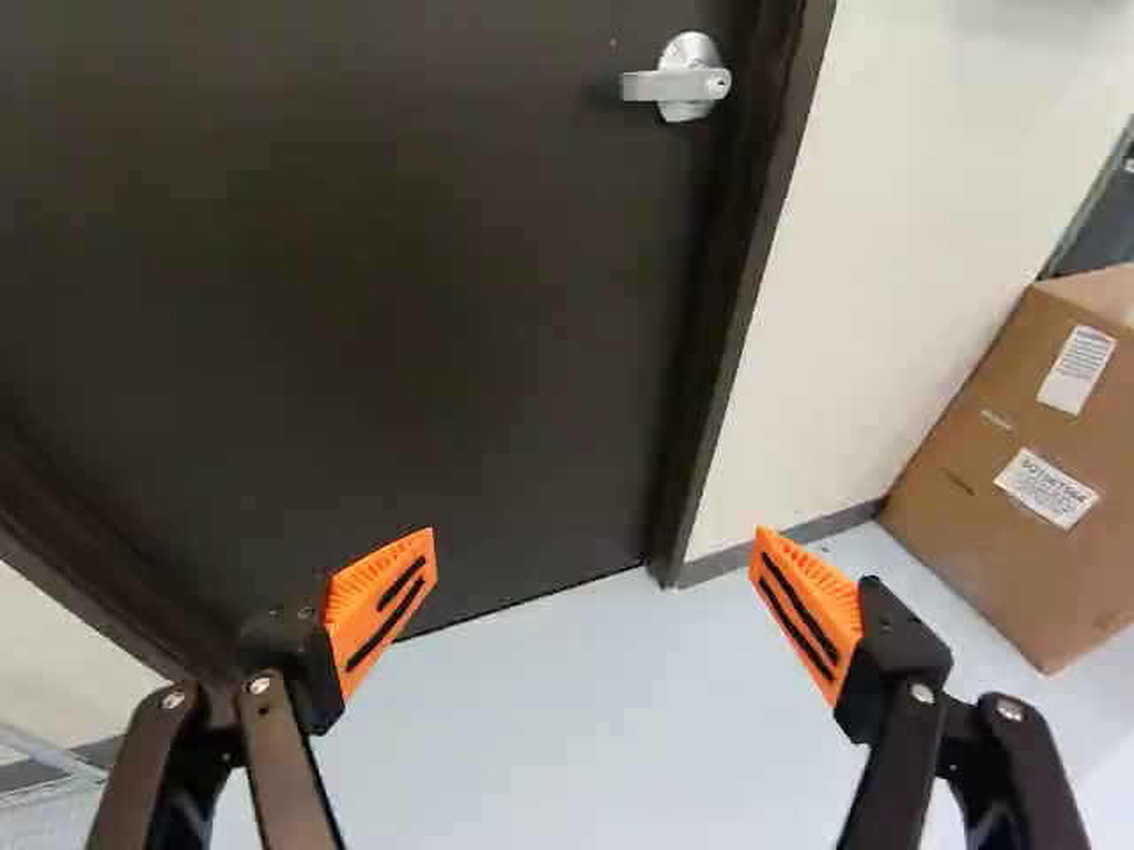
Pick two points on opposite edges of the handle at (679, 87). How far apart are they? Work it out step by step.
Real size: about 7.8 cm
Opposite edges: (659, 58), (701, 117)
Apparent size = sqrt((701 - 659)^2 + (117 - 58)^2) = 72 px
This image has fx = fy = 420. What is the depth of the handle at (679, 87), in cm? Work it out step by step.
Distance from the camera = focal length * real size / apparent size = 420 * 7.8 / 72 = 45.5 cm
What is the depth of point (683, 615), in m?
1.033
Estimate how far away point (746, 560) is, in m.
1.123
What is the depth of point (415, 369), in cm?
57.5
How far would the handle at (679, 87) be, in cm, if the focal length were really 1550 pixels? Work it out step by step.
Distance from the camera = focal length * real size / apparent size = 1550 * 7.8 / 72 = 167.9 cm
